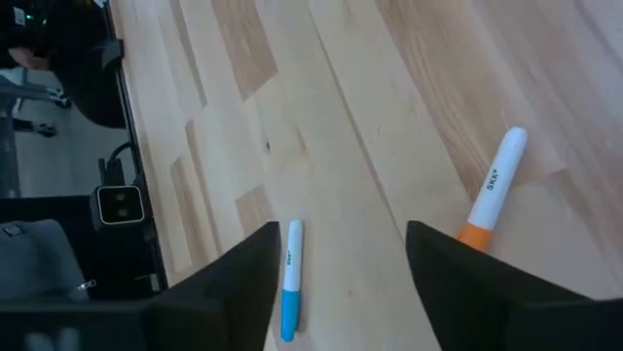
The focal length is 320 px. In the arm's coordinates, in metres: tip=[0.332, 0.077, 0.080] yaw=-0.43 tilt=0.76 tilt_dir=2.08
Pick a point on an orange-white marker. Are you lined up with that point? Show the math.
Orange-white marker: pixel (474, 235)
Spot straight below the gripper: (423, 218)
Offset right in the image ~ 0.027 m
Offset up in the image ~ -0.008 m
Image right, in the arm's axes = (cos(yaw), sin(yaw)) = (cos(-0.43), sin(-0.43)) = (0.909, -0.417)
Image up, in the arm's axes = (-sin(yaw), cos(yaw)) = (0.417, 0.909)
Move = offset right * image right + offset up * image up = 0.027 * (0.909, -0.417) + (-0.008) * (0.417, 0.909) = (0.021, -0.019) m
New position = tip + move = (0.332, 0.077) + (0.021, -0.019) = (0.353, 0.058) m
Length of the move = sqrt(0.021**2 + (-0.019)**2) = 0.028 m
Lined up (within 0.02 m)? 0.028 >= 0.02, so no
